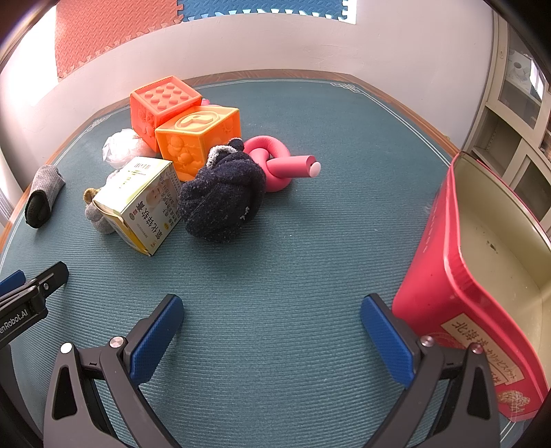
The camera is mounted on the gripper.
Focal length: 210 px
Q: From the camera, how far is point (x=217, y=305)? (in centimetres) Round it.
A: 11 centimeters
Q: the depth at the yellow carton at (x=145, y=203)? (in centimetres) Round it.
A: 11 centimeters
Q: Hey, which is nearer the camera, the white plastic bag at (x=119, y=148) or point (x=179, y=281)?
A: point (x=179, y=281)
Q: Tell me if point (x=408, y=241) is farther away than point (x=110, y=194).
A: yes
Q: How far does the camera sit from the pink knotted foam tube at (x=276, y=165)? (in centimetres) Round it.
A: 14 centimeters
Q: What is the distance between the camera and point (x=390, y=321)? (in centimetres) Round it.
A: 8 centimeters
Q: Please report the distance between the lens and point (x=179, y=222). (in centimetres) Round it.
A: 15 centimeters
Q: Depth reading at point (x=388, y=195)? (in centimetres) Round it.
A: 17 centimeters
